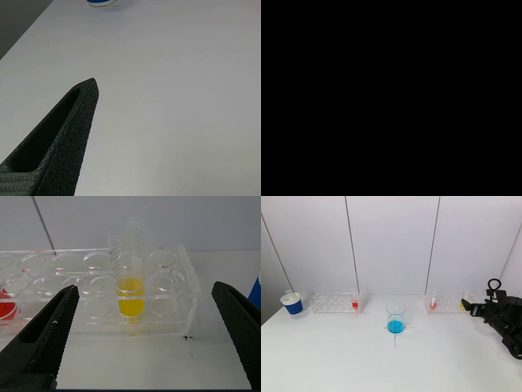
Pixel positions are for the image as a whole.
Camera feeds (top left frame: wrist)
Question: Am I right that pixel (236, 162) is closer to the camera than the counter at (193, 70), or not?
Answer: yep

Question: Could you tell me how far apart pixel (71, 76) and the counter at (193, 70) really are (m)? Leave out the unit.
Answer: 0.157

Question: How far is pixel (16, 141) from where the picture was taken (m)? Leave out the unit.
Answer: 0.312

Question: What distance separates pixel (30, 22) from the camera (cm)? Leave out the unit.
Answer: 87.3

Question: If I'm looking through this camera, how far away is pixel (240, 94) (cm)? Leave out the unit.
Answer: 29.5

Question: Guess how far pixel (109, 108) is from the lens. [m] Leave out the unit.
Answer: 0.321

